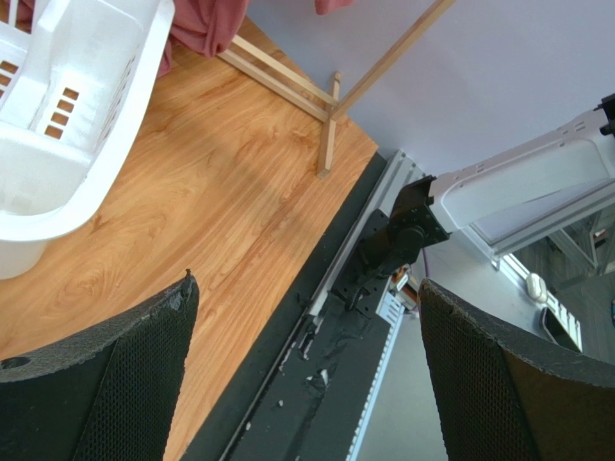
Relative to the jaws, the side-to-side position of the white basket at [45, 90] is 0.263 metres to the left.
The approach depth from the fingertips to the white basket is about 0.288 metres.
